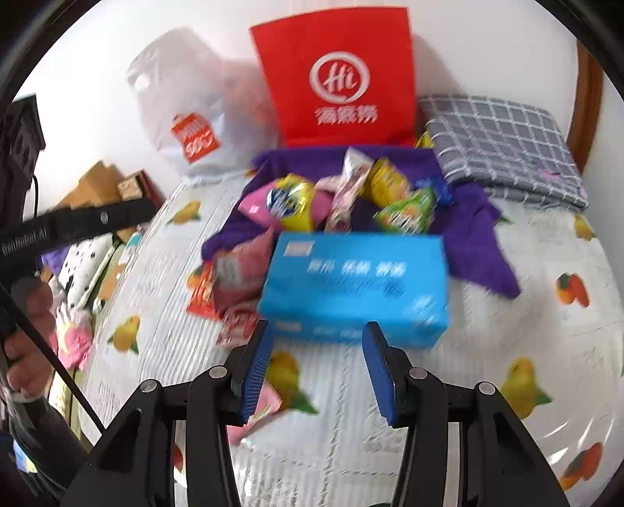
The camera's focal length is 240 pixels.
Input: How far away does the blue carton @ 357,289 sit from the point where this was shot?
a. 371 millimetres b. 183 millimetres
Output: b
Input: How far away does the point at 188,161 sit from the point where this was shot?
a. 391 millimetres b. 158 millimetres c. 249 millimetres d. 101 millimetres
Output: a
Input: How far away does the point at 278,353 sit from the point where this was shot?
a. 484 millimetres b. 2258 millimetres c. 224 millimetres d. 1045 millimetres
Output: c
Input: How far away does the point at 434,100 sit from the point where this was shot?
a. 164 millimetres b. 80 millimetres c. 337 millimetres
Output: c
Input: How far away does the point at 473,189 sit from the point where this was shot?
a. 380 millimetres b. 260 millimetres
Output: b
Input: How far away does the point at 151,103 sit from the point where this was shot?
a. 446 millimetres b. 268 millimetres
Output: b
